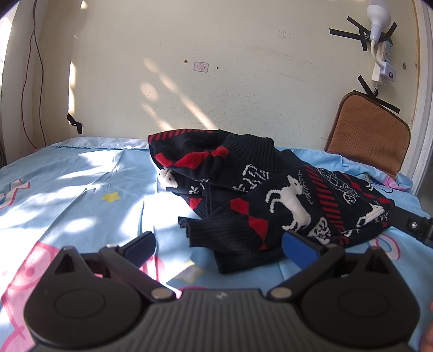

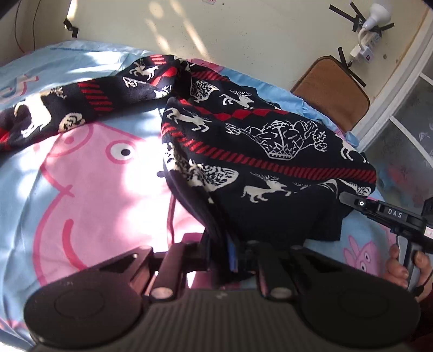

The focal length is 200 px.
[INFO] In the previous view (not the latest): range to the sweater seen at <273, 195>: 8 inches
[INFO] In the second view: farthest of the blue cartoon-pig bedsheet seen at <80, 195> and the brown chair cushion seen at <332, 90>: the brown chair cushion
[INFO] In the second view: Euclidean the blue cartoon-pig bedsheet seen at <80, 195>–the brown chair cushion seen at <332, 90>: 29 inches
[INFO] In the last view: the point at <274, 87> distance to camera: 22 inches
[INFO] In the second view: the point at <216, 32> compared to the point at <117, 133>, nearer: the point at <117, 133>
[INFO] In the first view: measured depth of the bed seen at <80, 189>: 9 inches
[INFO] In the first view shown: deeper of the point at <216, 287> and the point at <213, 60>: the point at <213, 60>
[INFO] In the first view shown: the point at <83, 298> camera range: 2 inches
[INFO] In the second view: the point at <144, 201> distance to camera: 6 inches
